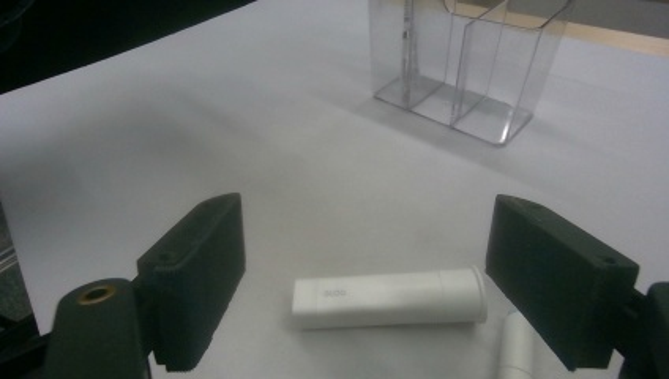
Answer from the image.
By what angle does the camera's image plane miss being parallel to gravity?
Roughly 45 degrees.
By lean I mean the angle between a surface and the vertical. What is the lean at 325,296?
Roughly 87 degrees.
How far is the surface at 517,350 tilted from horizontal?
Roughly 4 degrees.
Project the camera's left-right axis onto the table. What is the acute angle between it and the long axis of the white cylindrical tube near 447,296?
Roughly 0 degrees.
